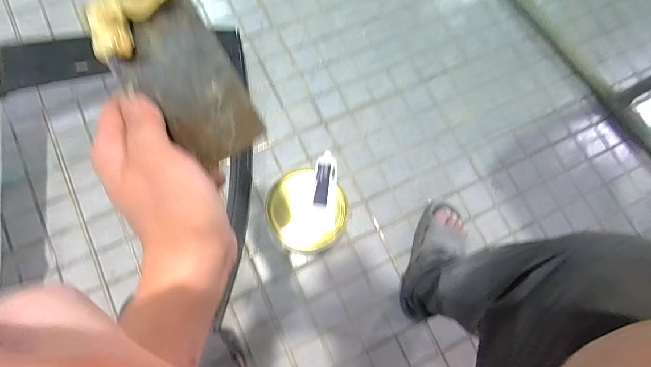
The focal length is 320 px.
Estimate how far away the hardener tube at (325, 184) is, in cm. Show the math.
Endpoints: (328, 150), (324, 211)
True size ≈ 11.2 cm
Size in the image = √((328 - 324)² + (211 - 150)²) = 61 px
Depth = focal length · true size / size in the image = 320 · 11.2 / 61 = 58.8 cm
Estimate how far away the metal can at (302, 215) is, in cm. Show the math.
Endpoints: (306, 168), (306, 253)
True size ≈ 17.9 cm
Size in the image = 253 - 168 = 85 px
Depth = focal length · true size / size in the image = 320 · 17.9 / 85 = 67.4 cm
